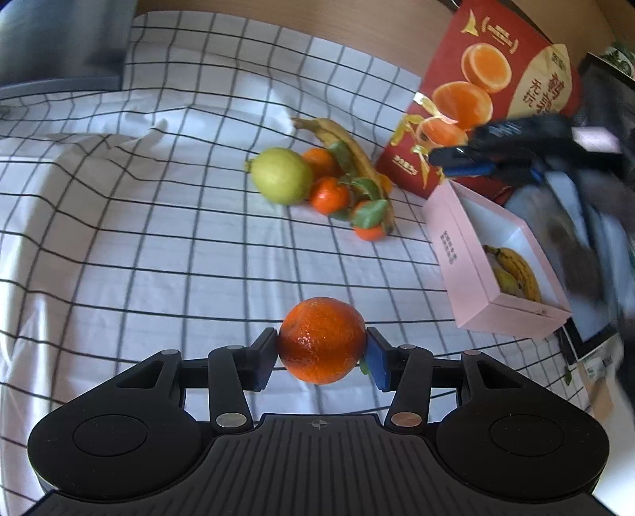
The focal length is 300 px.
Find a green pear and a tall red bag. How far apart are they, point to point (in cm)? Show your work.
Green pear: pixel (282, 175), depth ≈ 27.8 cm
Tall red bag: pixel (496, 79), depth ≈ 29.5 cm
Offset across the image ≈ 32.5 cm
Depth offset = 29.5 - 27.8 = 1.7 cm
Total distance = √(offset across the image² + depth offset²) = √(32.5² + 1.7²) = 32.5 cm
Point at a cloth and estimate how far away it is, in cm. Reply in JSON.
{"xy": [159, 258], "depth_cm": 22.1}
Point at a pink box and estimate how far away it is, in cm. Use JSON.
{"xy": [457, 254], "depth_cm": 31.7}
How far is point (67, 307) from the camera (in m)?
0.16
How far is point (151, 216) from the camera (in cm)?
24.4
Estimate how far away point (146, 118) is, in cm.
29.0
